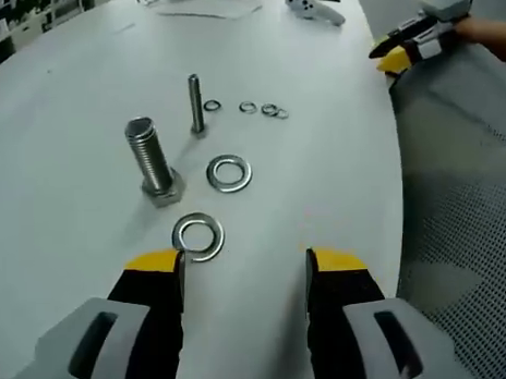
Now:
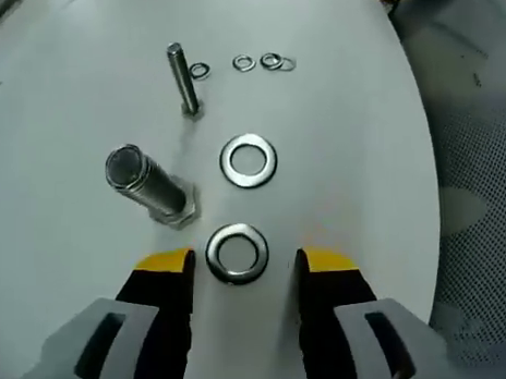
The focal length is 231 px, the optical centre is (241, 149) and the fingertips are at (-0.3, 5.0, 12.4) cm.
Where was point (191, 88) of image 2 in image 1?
[200, 112]
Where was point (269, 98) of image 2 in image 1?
[261, 135]
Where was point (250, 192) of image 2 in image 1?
[224, 194]
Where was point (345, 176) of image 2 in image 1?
[307, 201]
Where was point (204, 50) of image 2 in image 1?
[220, 91]
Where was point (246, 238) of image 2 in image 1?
[208, 226]
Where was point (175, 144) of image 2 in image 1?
[176, 152]
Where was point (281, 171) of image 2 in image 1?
[254, 186]
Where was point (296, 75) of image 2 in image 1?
[288, 123]
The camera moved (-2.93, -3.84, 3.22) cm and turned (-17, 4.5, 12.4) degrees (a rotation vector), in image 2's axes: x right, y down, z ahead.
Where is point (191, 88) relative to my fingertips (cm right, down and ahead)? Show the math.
In image 1: (200, 112)
Lens distortion: small
Without the rotation = (200, 112) rotated by (17, -4.5, -12.4) degrees = (160, 48)
Disparity in y = 48 − 88 = -40 px
Pixels from centre = 48 − 149 = -101 px
Depth = (focal length × move down − pixels from centre × move ahead) ÷ disparity = (231 × (-3.84) − (-101) × 3.22) ÷ (-40) = (-887.04 − (-325.22)) ÷ (-40) = -561.82 ÷ (-40) = 14.0 cm
Right of the camera ≈ -3.2 cm
Down from the camera ≈ -3.9 cm
From the fingertips = (right, down, depth) − fingertips = (-3.2, -3.9, 14.0) − (-0.3, 5.0, 12.4) = (-2.9, -8.9, 1.6) cm
If I closed now, would that point be between the fingertips? no
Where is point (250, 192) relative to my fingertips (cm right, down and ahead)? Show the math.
In image 1: (224, 194)
Lens distortion: small
Without the rotation = (224, 194) rotated by (17, -4.5, -12.4) degrees = (209, 130)
Disparity in y = 130 − 192 = -62 px
Pixels from centre = 130 − 149 = -19 px
Depth = (focal length × move down − pixels from centre × move ahead) ÷ disparity = (231 × (-3.84) − (-19) × 3.22) ÷ (-62) = (-887.04 − (-61.18)) ÷ (-62) = -825.86 ÷ (-62) = 13.3 cm
Right of the camera = (x − centre x) × depth ÷ focal length = (250 − 241) × 13.3 ÷ 231 = 0.5 cm
Down from the camera = (y − centre y) × depth ÷ focal length = (192 − 149) × 13.3 ÷ 231 = 2.5 cm
From the fingertips = (right, down, depth) − fingertips = (0.5, 2.5, 13.3) − (-0.3, 5.0, 12.4) = (0.8, -2.5, 0.9) cm
If I closed now, would that point be between the fingertips? no
